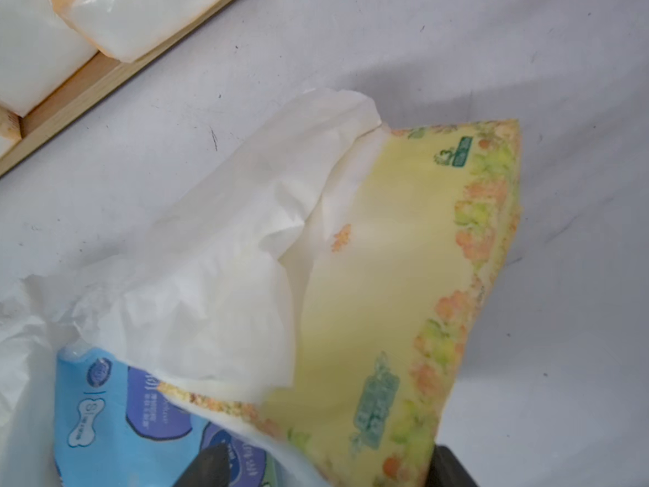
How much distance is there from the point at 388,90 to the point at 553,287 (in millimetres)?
121

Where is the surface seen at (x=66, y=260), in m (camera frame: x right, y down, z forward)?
(-0.185, 0.011, 0.268)

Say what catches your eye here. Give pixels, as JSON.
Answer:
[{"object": "yellow pack", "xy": [405, 278]}]

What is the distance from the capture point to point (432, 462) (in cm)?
8.7

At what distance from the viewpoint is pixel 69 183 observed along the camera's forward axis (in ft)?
0.92

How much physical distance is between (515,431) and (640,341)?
0.06 metres

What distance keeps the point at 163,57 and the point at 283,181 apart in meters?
0.20

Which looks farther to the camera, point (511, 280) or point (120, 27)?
point (120, 27)

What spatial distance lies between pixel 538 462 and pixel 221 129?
231mm

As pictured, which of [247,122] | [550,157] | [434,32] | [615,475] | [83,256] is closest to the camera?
[615,475]

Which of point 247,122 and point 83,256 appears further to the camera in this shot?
point 83,256

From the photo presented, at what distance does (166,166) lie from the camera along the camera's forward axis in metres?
0.25

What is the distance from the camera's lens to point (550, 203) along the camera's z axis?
0.540 ft

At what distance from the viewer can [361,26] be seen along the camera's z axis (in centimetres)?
21.2

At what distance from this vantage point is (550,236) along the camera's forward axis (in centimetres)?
16.2

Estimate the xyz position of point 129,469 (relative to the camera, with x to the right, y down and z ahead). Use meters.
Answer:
(-0.088, 0.096, 0.167)

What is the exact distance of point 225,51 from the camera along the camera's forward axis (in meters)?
0.24

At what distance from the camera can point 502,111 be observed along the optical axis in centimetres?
17.8
